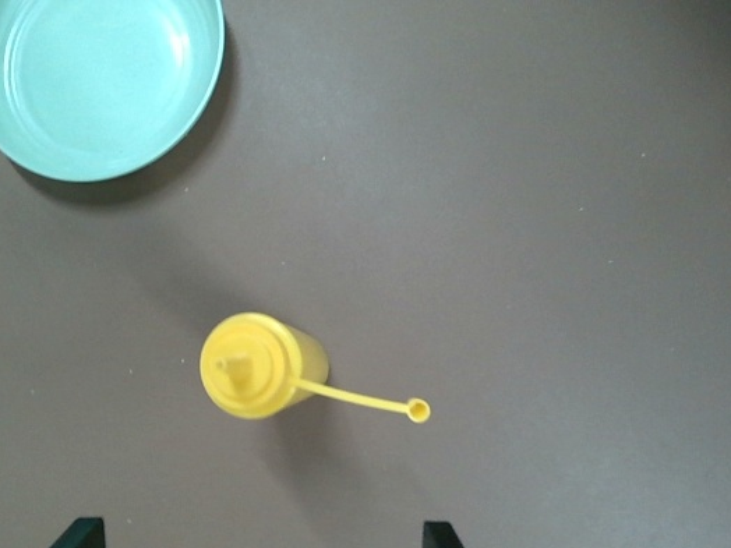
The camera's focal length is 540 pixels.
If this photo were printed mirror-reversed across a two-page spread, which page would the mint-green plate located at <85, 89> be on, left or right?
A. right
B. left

A

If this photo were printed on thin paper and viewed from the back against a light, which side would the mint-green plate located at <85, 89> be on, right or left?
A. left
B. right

B

